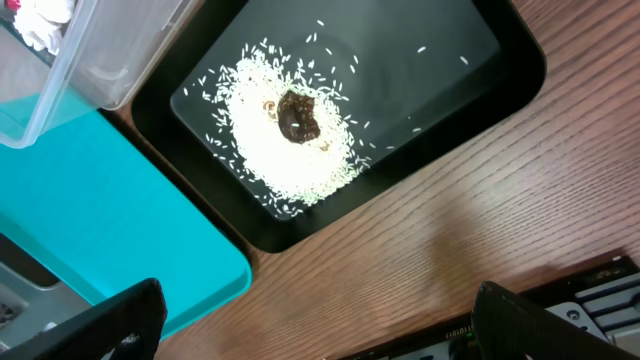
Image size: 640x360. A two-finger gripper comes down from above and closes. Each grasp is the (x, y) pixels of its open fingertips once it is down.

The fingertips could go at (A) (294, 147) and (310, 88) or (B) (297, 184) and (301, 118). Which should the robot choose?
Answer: A

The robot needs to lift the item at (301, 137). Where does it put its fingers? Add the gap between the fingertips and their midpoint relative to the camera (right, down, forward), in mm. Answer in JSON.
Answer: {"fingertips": [[283, 147], [313, 83]], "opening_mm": 65, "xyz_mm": [-16, -52, 275]}

